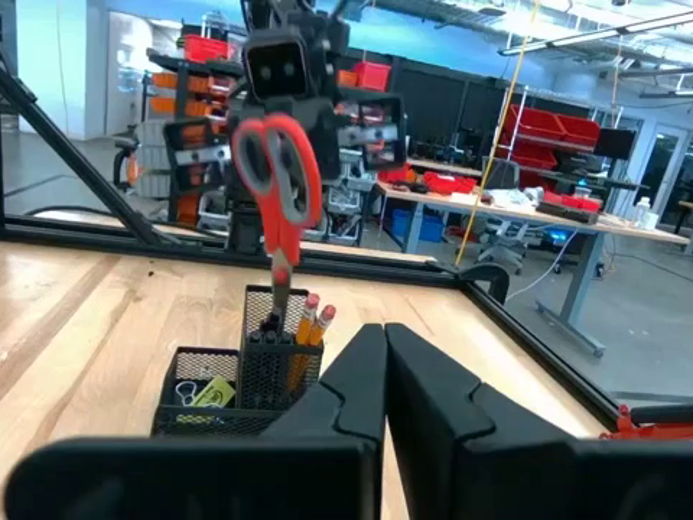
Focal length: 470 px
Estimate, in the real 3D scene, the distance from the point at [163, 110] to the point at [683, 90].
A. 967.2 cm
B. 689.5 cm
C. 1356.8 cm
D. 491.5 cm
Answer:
D
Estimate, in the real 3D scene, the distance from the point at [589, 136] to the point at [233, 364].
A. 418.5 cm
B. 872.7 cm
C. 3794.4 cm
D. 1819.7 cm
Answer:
A
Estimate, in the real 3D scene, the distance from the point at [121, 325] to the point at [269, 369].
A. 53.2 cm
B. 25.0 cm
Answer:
B
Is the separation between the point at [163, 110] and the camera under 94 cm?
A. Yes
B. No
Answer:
B
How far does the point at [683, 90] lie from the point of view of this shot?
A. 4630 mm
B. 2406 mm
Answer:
A
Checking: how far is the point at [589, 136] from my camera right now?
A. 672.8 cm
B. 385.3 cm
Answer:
B
